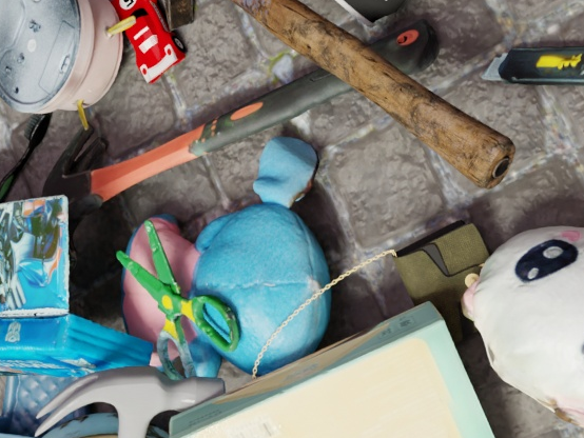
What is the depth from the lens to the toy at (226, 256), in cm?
73.2
